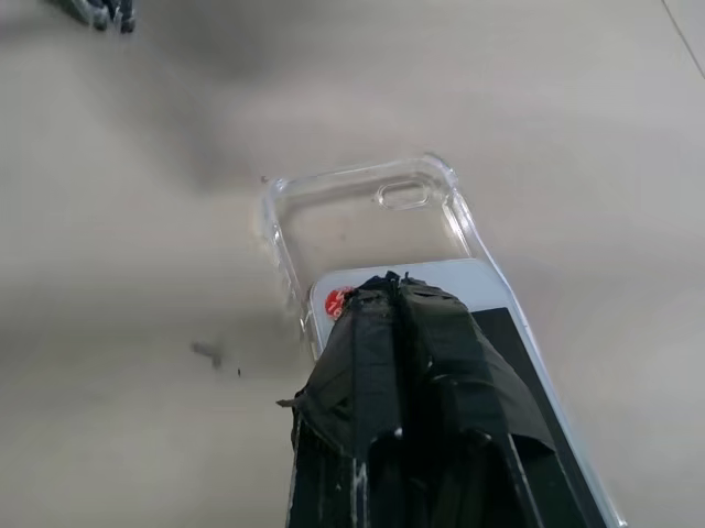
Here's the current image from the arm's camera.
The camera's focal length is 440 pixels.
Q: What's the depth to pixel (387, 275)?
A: 0.108 meters
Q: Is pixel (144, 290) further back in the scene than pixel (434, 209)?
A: No
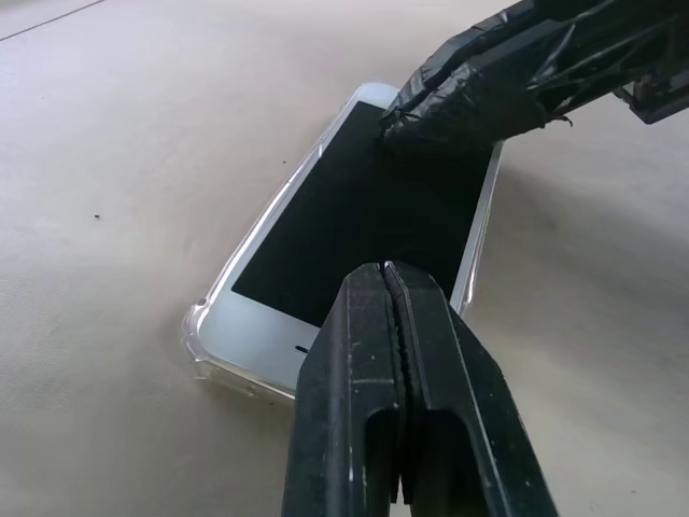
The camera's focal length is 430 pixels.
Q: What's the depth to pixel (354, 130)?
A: 0.142 meters
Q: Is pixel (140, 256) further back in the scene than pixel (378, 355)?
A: Yes
